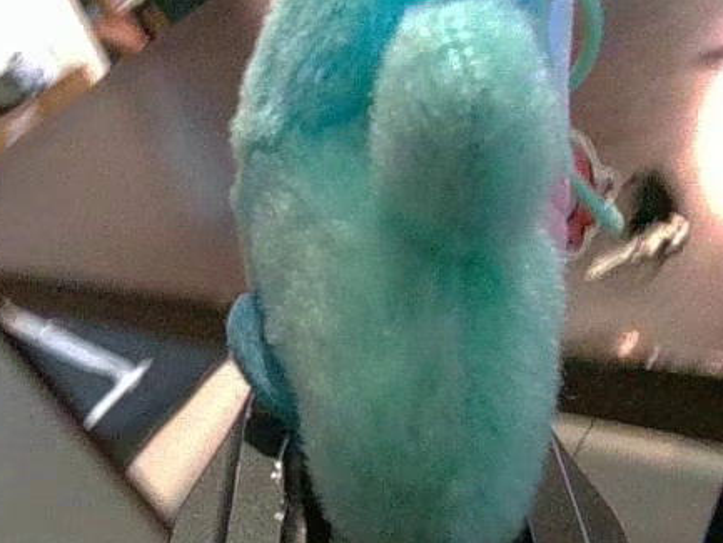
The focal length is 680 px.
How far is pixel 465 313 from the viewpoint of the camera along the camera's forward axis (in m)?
0.060

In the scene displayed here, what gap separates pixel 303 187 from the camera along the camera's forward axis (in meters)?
0.066

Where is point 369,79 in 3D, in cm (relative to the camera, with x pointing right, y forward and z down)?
(0.1, 6.5, -1.8)

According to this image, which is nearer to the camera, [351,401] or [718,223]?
[351,401]

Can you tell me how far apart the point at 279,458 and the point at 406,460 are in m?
0.020

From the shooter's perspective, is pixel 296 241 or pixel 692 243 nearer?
pixel 296 241

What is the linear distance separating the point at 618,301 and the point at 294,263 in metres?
0.245

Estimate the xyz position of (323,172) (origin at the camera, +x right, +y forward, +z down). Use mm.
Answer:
(-4, 65, -9)

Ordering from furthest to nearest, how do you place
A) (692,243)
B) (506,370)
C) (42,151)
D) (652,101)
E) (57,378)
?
1. (42,151)
2. (57,378)
3. (652,101)
4. (692,243)
5. (506,370)

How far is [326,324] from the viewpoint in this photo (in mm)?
64

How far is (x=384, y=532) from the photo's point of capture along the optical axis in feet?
0.217

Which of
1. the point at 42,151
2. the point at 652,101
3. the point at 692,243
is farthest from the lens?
the point at 42,151

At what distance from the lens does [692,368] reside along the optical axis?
251mm

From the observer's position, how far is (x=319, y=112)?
6.6cm

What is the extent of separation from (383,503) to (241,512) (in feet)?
0.054

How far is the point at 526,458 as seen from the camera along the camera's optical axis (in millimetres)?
65

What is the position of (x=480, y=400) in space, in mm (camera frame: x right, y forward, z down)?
(10, 61, 11)

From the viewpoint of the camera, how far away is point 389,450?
62 mm

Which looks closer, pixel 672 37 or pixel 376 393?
pixel 376 393

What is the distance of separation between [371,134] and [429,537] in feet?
0.126

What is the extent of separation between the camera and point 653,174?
1.104ft
